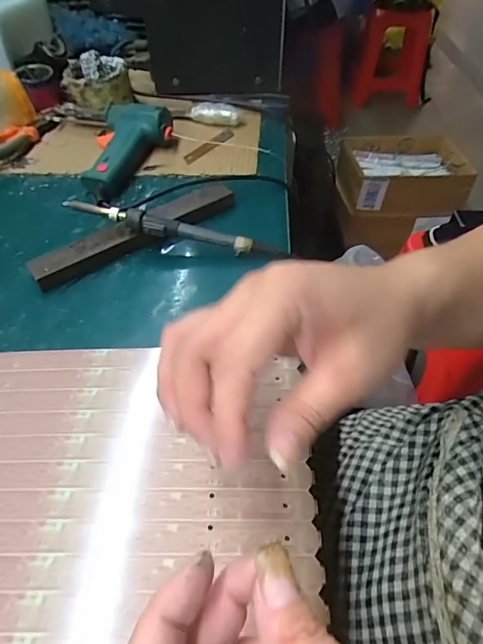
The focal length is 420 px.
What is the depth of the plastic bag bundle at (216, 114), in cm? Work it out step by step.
Edge pixels: (189, 113), (245, 118)
Real size ≈ 7.4 cm
Apparent size = √((245 - 189)² + (118 - 113)²) = 56 px
Depth = focal length × real size / apparent size = 420 × 7.4 / 56 = 55.5 cm
